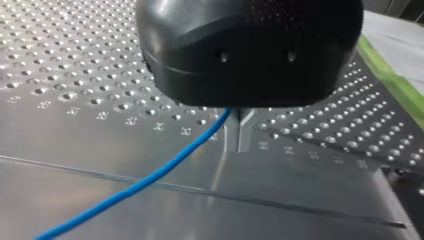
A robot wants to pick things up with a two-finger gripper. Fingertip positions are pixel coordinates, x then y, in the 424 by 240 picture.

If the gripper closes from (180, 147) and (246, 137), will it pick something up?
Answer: Yes

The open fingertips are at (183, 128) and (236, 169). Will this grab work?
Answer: Yes

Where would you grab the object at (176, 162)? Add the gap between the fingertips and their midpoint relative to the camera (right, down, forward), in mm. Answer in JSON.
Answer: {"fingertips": [[189, 140], [227, 166]], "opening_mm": 32, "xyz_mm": [-5, 15, 199]}

